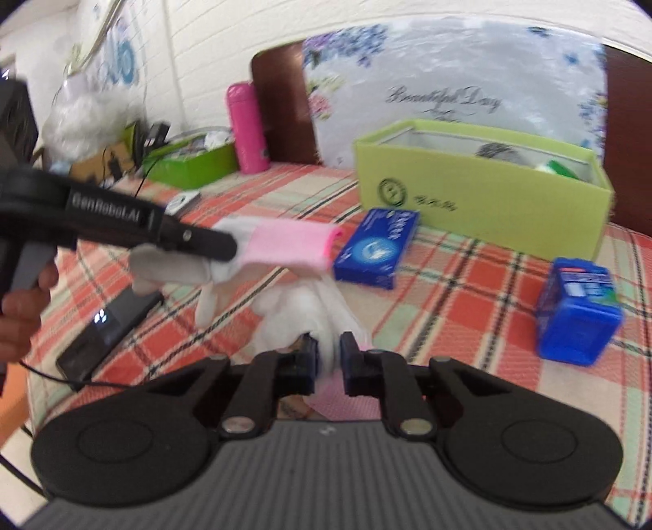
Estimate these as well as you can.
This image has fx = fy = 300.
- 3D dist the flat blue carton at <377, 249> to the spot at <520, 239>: 14.6 cm.
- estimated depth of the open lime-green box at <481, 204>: 26.4 cm.
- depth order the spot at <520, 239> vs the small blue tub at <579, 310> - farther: The spot at <520, 239>.
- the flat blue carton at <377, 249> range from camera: 27.3 cm.
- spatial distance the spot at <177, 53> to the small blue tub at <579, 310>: 105.2 cm.
